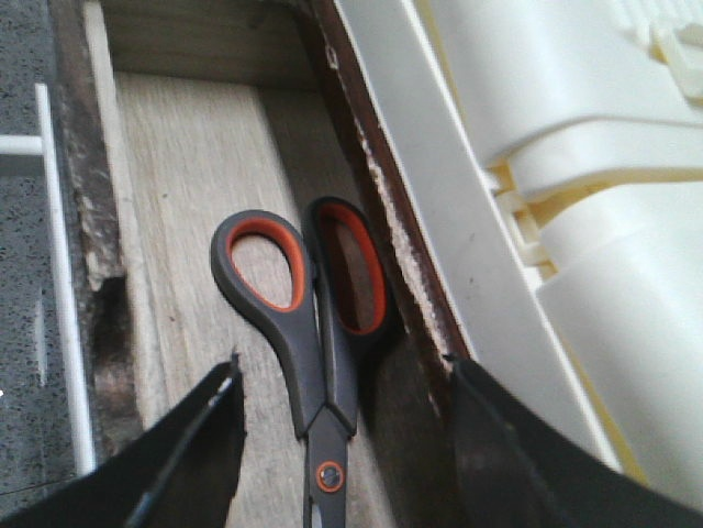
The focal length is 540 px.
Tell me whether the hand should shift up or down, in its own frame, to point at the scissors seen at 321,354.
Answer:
Down.
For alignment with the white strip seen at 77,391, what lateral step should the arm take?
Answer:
Left by 70 mm.
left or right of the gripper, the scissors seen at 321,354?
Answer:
Left.
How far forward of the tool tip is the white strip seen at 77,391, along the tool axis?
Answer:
Approx. 18 mm.
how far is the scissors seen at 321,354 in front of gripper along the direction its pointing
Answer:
Approx. 86 mm.
